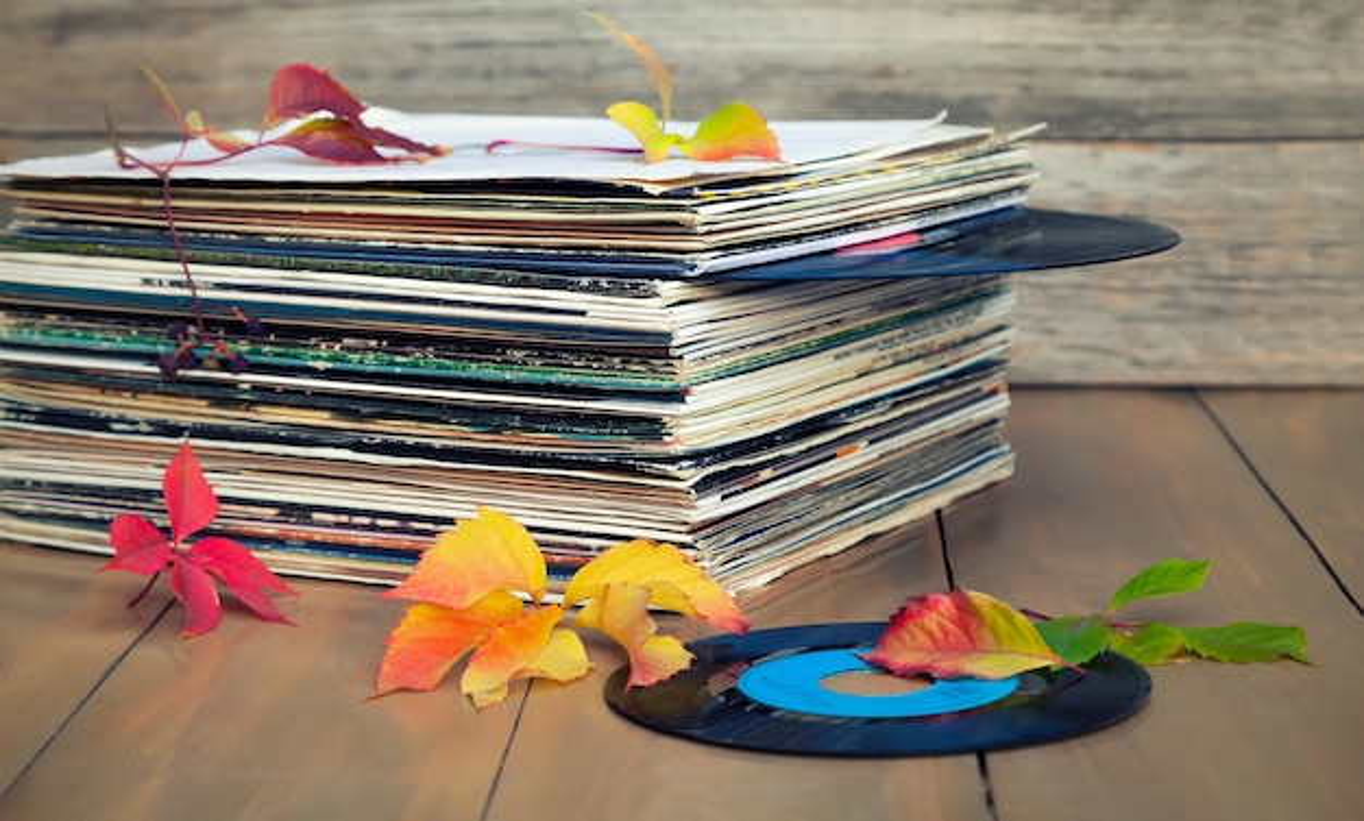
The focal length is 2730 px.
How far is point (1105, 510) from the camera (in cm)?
111.1
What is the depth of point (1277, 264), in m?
1.344
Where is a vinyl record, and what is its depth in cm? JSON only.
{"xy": [868, 724], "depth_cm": 86.9}
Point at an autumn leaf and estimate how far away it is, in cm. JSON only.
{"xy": [534, 634], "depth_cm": 92.2}
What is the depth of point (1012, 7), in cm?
130.8
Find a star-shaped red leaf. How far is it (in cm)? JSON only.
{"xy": [197, 556], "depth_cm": 98.2}
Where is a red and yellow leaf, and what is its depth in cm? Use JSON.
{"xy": [961, 639], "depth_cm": 91.0}
